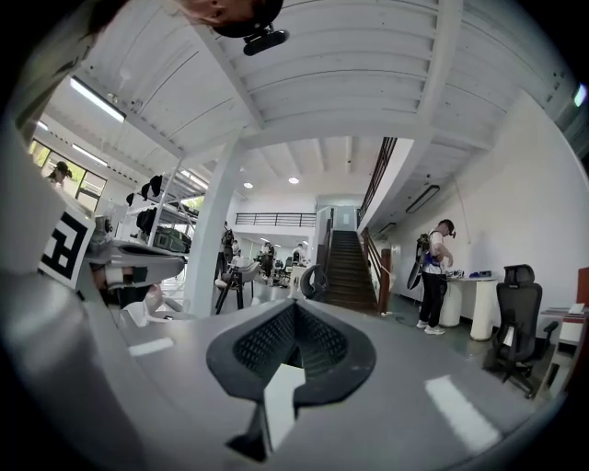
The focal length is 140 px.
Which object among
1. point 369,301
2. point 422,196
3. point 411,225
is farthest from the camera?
point 411,225

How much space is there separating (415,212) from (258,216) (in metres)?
4.767

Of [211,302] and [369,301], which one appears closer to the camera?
[211,302]

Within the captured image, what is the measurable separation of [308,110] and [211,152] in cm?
159.1

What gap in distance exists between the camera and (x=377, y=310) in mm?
2320

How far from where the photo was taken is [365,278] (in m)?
3.210

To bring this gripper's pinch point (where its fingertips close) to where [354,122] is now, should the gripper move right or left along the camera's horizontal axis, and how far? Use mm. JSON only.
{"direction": "right", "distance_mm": 629}

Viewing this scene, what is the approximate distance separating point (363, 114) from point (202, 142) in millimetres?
2513

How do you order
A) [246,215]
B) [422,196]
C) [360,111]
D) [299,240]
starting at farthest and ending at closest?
[246,215] → [299,240] → [422,196] → [360,111]

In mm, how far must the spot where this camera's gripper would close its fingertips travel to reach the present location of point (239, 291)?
1679

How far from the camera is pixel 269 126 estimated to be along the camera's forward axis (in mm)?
1509

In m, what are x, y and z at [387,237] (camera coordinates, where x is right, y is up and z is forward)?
(2.955, -0.158, 4.090)

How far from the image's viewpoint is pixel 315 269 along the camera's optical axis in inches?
28.28

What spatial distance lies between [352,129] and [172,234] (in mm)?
2256

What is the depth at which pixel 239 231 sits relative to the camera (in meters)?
4.759

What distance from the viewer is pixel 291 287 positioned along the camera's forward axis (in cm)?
307.9

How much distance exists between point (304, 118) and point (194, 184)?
1.573 m

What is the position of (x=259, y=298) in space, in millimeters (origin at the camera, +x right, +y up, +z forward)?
(-783, -1353, 2645)

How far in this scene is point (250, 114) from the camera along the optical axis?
1286 millimetres

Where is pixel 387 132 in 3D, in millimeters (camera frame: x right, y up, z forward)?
(1019, 1147, 1197)

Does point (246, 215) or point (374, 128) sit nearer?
point (374, 128)

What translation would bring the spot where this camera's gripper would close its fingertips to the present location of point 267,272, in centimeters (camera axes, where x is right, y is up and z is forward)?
(-96.8, -121.5, 414.9)

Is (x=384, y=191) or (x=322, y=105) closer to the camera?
(x=322, y=105)

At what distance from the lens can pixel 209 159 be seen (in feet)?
6.421

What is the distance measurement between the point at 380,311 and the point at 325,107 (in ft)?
11.174

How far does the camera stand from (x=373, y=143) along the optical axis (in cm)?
262.8

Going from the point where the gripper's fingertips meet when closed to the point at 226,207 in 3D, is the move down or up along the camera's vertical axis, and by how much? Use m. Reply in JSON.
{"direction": "up", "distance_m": 0.365}
